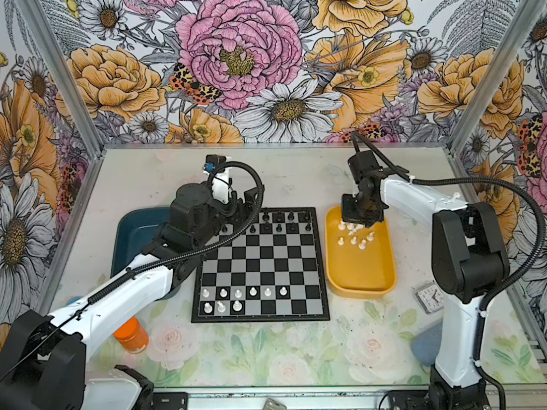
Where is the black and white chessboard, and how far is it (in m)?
(274, 272), 0.934 m
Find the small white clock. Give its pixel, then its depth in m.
(428, 297), 0.889 m
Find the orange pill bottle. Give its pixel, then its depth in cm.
(131, 333), 75.8 cm
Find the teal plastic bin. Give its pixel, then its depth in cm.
(134, 228), 96.1 cm
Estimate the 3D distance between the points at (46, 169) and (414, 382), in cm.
101.5
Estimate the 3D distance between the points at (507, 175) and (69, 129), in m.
1.253
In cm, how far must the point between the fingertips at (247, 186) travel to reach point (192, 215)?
22.1
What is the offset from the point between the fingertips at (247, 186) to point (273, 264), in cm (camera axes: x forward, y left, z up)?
12.8, -6.0, -20.0
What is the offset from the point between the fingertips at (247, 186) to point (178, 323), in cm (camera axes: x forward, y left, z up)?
5.4, 16.2, -31.9
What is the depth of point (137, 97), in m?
1.135
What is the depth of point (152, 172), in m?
1.176
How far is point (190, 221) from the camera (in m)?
0.617
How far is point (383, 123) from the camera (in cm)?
121.9
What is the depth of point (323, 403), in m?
0.785
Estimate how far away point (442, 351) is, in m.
0.659
